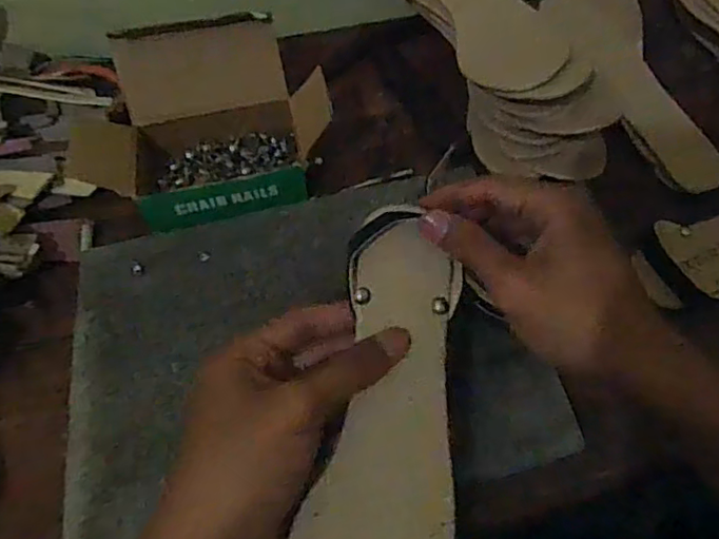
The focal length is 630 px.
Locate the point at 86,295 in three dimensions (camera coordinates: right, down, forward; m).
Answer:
(-0.181, 0.014, 0.451)

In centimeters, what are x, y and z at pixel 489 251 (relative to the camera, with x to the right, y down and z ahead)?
(6.5, -0.9, 30.7)

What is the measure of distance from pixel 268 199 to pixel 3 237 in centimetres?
18.0

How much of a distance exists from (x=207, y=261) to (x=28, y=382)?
130 millimetres

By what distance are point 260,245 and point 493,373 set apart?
18.9 cm

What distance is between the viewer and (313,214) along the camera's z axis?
0.482 meters

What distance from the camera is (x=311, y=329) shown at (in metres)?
0.340

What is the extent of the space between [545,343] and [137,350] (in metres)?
0.266

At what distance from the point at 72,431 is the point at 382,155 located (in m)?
0.286

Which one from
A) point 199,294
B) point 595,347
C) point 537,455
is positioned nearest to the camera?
point 595,347

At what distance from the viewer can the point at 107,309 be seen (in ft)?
1.460

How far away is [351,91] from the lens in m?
0.549

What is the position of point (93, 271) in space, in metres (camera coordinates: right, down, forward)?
(-0.182, -0.002, 0.460)

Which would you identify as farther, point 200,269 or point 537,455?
point 200,269

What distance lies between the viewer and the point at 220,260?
1.520 ft

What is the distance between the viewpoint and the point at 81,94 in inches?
20.28

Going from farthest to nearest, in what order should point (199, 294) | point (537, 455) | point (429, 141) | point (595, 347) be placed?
point (429, 141) → point (199, 294) → point (537, 455) → point (595, 347)

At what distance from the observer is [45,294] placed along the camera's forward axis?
1.576ft

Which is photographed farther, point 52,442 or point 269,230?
point 269,230

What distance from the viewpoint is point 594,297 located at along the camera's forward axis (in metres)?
0.285

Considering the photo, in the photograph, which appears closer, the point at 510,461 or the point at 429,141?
the point at 510,461

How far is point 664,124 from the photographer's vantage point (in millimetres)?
493

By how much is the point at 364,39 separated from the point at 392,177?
161 mm
